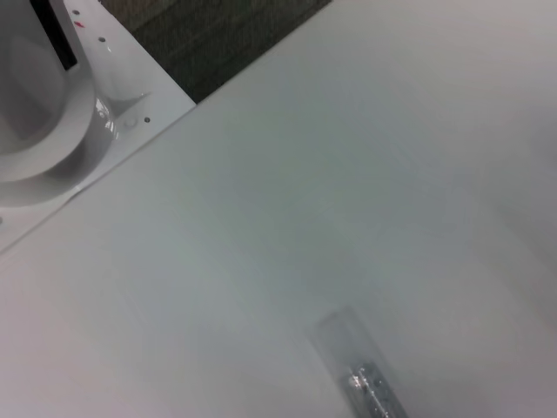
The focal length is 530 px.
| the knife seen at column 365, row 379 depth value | 193 mm |
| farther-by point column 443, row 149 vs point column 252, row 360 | 32 mm |
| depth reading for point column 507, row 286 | 211 mm |
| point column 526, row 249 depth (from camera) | 216 mm |
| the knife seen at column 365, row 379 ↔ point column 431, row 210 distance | 72 mm |
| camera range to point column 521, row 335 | 206 mm |
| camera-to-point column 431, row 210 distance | 215 mm |
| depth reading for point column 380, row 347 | 197 mm |
